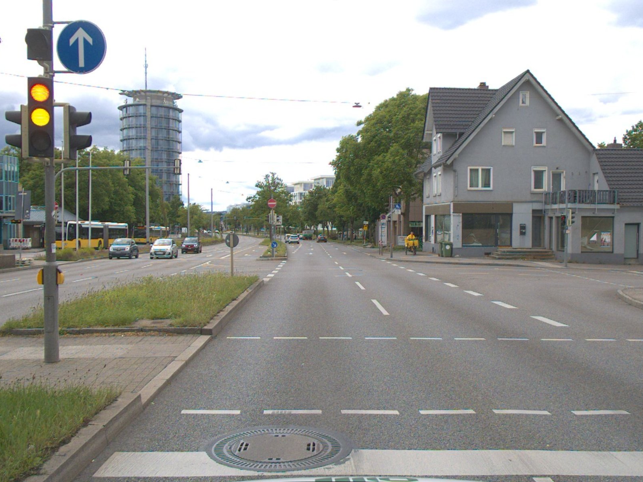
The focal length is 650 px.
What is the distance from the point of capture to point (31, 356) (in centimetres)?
802

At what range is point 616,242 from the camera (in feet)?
131

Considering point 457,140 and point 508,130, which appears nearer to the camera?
point 508,130

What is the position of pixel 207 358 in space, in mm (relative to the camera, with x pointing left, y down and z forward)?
(1426, 1407, 8162)

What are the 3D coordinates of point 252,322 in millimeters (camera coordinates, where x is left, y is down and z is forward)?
(1212, 1375, 11456)

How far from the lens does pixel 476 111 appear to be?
47.5m

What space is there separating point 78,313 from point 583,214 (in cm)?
3549

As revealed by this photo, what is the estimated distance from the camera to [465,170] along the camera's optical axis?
43666mm

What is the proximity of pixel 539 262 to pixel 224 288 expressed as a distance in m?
28.8

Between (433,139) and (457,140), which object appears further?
(433,139)

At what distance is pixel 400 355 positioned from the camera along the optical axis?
8561 mm

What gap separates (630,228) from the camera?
132ft

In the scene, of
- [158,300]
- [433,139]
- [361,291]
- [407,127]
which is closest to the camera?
[158,300]

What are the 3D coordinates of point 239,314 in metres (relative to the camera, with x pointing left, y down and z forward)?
(1.60, 1.36, 12.69)

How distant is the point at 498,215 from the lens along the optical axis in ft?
144

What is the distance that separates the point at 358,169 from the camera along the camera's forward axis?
201 feet

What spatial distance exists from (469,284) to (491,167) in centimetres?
2409

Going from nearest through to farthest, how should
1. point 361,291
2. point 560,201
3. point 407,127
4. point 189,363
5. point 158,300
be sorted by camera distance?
point 189,363, point 158,300, point 361,291, point 560,201, point 407,127

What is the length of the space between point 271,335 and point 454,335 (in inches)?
113

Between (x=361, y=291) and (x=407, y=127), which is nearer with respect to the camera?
(x=361, y=291)

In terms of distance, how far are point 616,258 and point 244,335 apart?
35664 mm

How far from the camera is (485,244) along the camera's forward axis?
44.0 metres

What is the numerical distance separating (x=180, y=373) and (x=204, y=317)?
3111 millimetres
